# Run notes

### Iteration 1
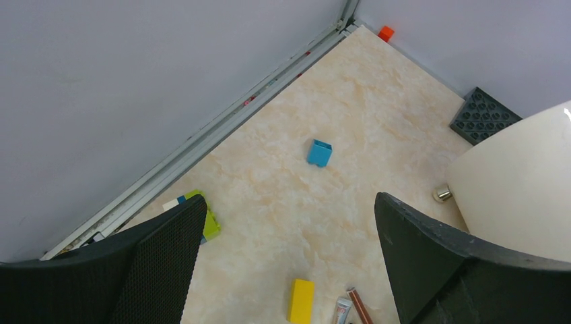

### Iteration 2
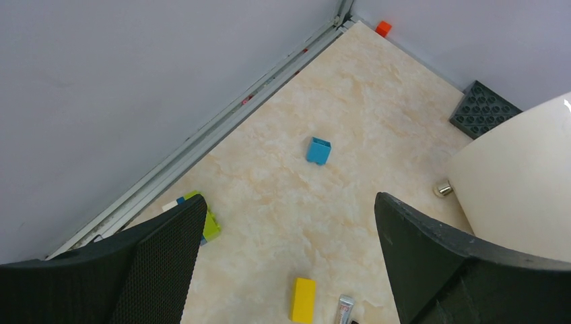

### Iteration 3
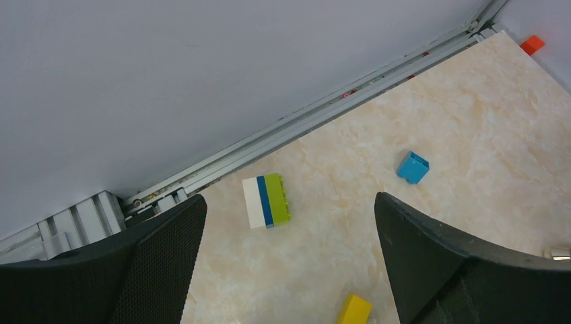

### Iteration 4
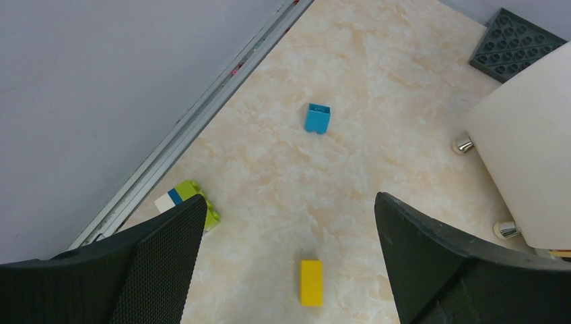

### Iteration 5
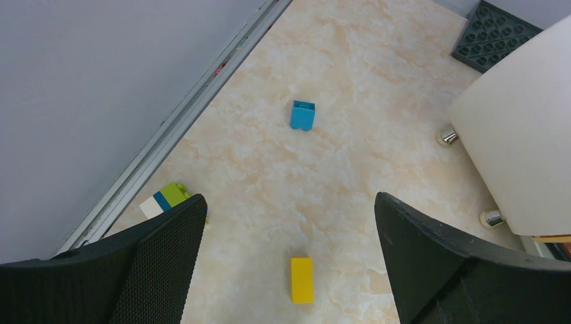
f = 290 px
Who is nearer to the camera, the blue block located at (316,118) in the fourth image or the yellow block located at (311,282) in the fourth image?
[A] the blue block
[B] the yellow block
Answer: B
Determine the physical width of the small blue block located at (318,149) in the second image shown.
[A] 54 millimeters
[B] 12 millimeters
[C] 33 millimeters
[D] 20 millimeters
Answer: C
